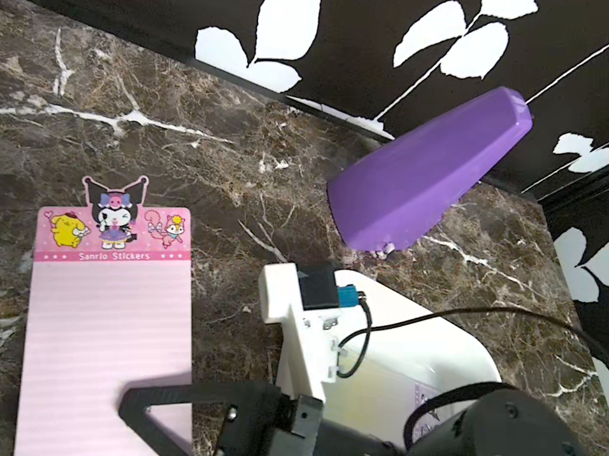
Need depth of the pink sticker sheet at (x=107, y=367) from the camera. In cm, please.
26.9 centimetres

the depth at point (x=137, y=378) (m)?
0.270 metres

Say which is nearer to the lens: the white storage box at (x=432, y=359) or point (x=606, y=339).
the white storage box at (x=432, y=359)

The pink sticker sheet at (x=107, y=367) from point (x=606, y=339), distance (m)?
0.853 metres

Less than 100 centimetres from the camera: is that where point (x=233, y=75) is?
yes

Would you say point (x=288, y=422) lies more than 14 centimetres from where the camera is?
yes

